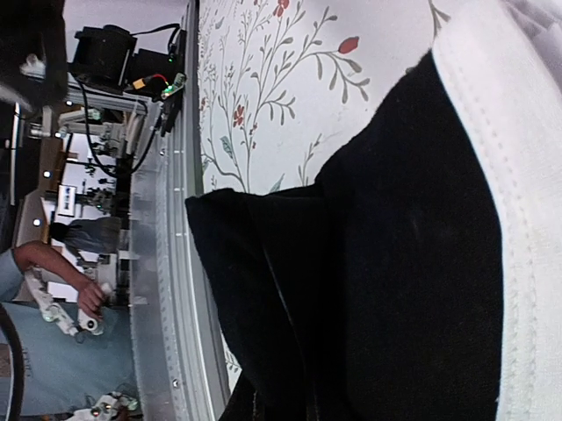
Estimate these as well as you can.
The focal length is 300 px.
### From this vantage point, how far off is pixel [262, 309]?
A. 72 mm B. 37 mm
A.

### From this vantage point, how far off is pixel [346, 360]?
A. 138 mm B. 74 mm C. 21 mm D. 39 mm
B.

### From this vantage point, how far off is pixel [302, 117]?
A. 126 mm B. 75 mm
A.

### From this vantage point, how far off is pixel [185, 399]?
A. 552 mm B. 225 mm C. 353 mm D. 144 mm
B.

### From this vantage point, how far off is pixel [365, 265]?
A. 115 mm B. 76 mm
B.

